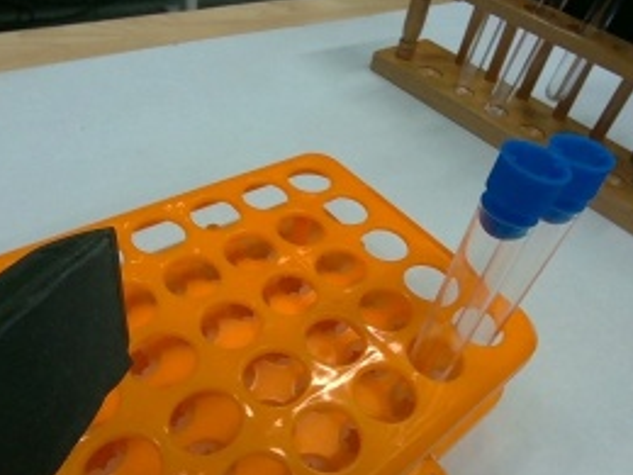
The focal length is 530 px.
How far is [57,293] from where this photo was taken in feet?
0.24

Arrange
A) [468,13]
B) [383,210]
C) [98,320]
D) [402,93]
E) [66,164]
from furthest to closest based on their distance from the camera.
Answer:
[468,13] > [402,93] > [66,164] > [383,210] > [98,320]

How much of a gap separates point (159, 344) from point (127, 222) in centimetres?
5.1

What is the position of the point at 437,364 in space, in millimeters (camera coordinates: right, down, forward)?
(36, 38, 159)

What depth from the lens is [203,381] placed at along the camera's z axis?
14.5 centimetres

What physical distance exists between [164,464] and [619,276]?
0.834 feet

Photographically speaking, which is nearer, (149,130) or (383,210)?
(383,210)

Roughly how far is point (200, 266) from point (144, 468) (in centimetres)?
6.8

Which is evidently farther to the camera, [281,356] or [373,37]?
[373,37]

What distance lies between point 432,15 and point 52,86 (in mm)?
370

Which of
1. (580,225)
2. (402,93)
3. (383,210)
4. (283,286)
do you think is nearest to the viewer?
(283,286)

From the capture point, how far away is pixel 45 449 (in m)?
0.07

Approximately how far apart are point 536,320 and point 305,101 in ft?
0.68

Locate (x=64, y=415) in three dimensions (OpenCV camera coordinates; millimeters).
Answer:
(-35, 25, 74)

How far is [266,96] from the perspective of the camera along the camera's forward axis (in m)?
0.36

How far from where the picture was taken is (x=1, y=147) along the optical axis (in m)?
0.28

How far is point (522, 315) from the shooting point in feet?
0.59

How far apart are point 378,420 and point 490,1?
282 mm

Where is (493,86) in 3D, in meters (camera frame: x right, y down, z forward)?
(0.134, -0.114, 0.394)

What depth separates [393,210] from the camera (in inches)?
8.29

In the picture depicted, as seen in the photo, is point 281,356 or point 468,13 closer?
point 281,356

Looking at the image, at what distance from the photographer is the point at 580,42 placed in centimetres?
29.5

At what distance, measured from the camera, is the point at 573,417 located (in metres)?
0.21
